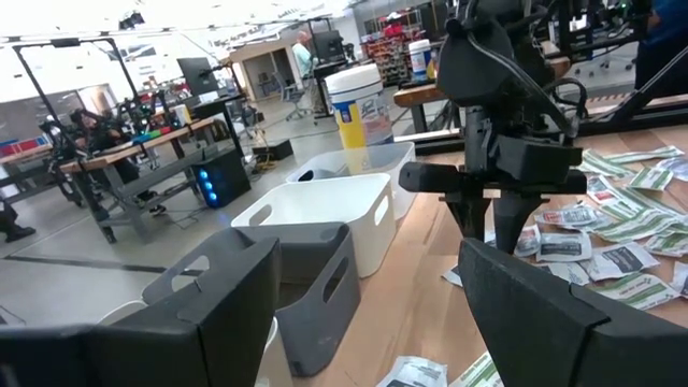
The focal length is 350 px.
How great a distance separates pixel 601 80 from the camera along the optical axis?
372.6cm

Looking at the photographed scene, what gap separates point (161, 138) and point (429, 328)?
3375 mm

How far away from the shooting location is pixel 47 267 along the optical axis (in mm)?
3205

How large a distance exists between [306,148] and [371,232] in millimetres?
4368

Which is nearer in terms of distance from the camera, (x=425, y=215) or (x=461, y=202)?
(x=461, y=202)

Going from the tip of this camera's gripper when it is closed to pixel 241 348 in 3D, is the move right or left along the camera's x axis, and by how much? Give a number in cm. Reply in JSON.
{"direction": "left", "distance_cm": 3.2}

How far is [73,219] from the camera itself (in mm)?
4521

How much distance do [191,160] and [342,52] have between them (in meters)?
2.969

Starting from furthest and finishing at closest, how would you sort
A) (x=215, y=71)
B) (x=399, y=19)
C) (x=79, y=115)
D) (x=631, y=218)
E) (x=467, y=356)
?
(x=399, y=19)
(x=215, y=71)
(x=79, y=115)
(x=631, y=218)
(x=467, y=356)

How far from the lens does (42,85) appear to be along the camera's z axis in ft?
10.948

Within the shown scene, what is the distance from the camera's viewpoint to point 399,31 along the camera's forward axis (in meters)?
5.011

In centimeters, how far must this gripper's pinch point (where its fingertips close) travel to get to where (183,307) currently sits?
6.1

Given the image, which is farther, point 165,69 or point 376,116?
point 165,69

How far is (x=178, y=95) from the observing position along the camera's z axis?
3717mm

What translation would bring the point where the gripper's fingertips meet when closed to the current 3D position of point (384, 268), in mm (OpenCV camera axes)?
(37, 68, 316)

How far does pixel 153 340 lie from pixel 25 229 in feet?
19.542

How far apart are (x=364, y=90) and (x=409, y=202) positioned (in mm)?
242

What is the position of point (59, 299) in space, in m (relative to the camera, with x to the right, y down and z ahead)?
(-2.093, 0.752, 2.514)

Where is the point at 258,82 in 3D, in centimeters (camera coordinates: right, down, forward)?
(-140.4, -183.8, 557.6)

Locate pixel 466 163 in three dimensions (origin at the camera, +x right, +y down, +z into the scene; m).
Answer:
(0.126, -0.034, 0.364)

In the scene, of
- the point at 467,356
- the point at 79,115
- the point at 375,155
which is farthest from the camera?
the point at 79,115

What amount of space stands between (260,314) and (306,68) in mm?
5682

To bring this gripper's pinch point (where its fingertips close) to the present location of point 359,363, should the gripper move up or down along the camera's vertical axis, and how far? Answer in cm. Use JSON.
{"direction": "down", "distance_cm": 12.8}

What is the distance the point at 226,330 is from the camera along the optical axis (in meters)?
0.065

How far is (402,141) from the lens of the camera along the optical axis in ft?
2.824

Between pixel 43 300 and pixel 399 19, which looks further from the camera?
pixel 399 19

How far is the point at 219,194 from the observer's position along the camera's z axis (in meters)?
3.454
